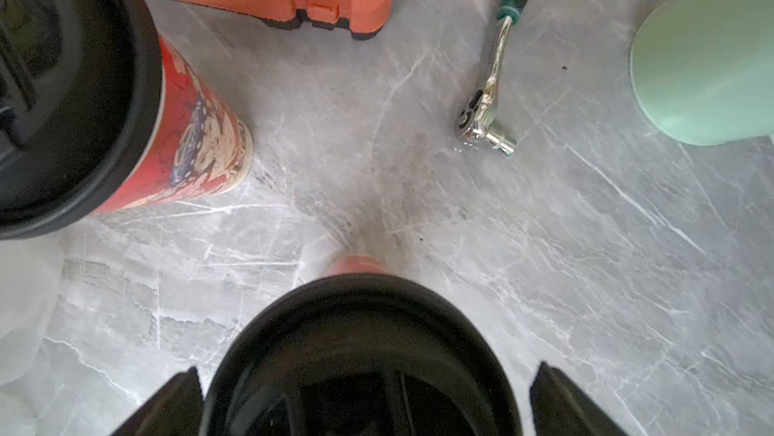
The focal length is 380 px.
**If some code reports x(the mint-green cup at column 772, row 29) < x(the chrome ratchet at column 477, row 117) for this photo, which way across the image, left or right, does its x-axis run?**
left

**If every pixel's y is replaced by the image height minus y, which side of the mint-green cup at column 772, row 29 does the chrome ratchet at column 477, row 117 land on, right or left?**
left

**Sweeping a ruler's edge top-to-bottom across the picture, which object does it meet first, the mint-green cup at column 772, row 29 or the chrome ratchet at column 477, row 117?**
the mint-green cup

